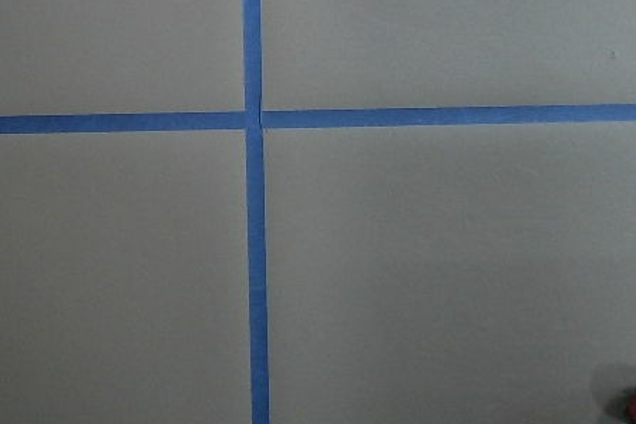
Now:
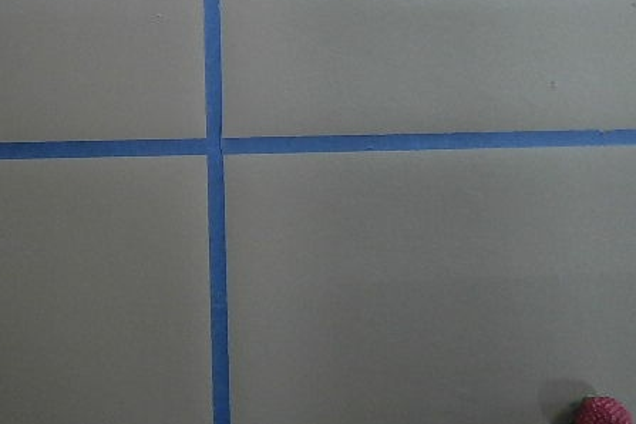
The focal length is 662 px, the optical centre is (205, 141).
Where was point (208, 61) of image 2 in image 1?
[247, 29]
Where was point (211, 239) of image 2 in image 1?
[249, 218]
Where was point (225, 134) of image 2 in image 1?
[265, 107]
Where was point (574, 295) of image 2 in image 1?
[630, 277]
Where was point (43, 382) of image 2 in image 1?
[73, 367]
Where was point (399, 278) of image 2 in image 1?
[447, 259]
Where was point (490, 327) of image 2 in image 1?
[542, 311]
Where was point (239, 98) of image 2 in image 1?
[280, 69]
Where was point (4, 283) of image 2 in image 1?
[32, 264]
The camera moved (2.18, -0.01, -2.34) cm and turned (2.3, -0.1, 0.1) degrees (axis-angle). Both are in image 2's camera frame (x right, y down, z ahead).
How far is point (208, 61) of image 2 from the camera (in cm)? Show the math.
Same point in image 1: (247, 29)
Lens distortion: small
Without the rotation = (247, 29) rotated by (-2.3, 0.1, -0.1) degrees = (248, 56)
Disparity in x = 248 - 208 = 40 px
Pixels from centre = 248 - 205 = 43 px
Depth = (focal length * move right - pixels from centre * move ahead) / disparity = (662 * 2.18 - 43 * (-2.34)) / 40 = (1443.16 - (-100.62)) / 40 = 1543.78 / 40 = 38.6 cm
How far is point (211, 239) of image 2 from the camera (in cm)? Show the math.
Same point in image 1: (249, 218)
Lens distortion: small
Without the rotation = (249, 218) rotated by (-2.3, 0.1, -0.1) degrees = (251, 245)
Disparity in x = 251 - 211 = 40 px
Pixels from centre = 251 - 205 = 46 px
Depth = (focal length * move right - pixels from centre * move ahead) / disparity = (662 * 2.18 - 46 * (-2.34)) / 40 = (1443.16 - (-107.64)) / 40 = 1550.8 / 40 = 38.8 cm
